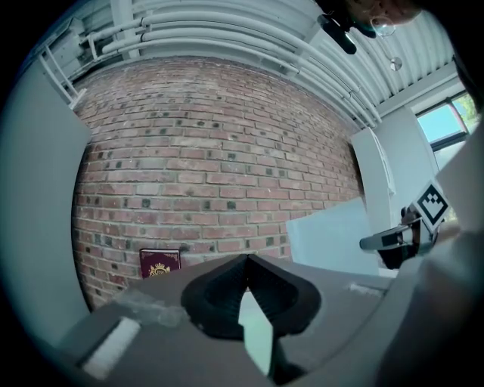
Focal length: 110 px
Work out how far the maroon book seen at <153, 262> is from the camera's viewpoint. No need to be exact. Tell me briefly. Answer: It's roughly 312 millimetres from the lens.
